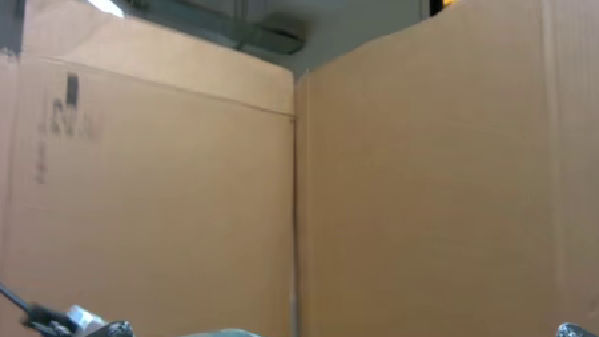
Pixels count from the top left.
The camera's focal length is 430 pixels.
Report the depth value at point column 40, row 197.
906 mm
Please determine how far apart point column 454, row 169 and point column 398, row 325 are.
345 mm
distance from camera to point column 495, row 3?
702 mm
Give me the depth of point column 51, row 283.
898 mm
